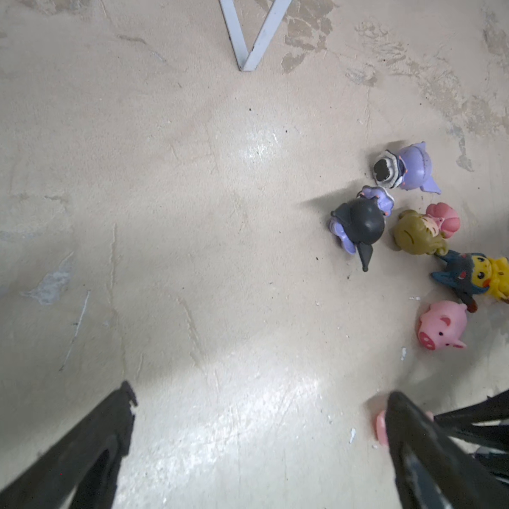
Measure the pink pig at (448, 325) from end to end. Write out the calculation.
Actual span ~ 3.9 cm
Edge pixels: (418, 325), (465, 325)
Span in pixels = 465 - 418 = 47 px
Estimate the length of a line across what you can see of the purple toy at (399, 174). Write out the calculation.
Actual span ~ 5.0 cm
Edge pixels: (375, 180), (431, 167)
Span in pixels = sqrt((431 - 375)**2 + (180 - 167)**2) = 57 px
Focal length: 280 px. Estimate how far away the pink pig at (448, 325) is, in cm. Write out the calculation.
Distance from the camera = focal length * actual span / span in pixels = 280 * 3.9 / 47 = 23.2 cm
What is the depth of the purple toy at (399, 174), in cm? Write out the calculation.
Distance from the camera = focal length * actual span / span in pixels = 280 * 5.0 / 57 = 24.6 cm
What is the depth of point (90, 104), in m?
0.18
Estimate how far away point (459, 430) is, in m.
0.21
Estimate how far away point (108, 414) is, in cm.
8.2
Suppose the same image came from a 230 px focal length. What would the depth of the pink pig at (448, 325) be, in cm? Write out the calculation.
Distance from the camera = focal length * actual span / span in pixels = 230 * 3.9 / 47 = 19.1 cm
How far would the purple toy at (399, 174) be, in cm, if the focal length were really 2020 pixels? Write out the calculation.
Distance from the camera = focal length * actual span / span in pixels = 2020 * 5.0 / 57 = 177.2 cm
